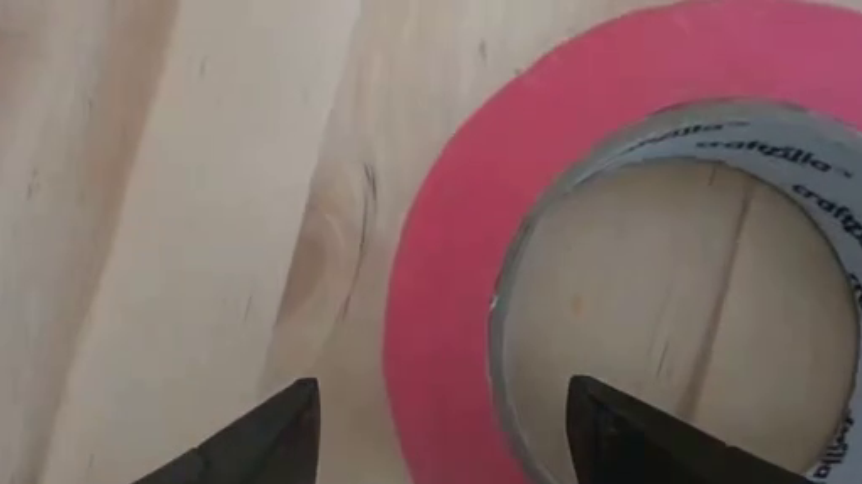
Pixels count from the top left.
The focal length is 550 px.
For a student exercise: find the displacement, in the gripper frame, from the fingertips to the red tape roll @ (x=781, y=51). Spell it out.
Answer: right five centimetres, up six centimetres and forward zero centimetres
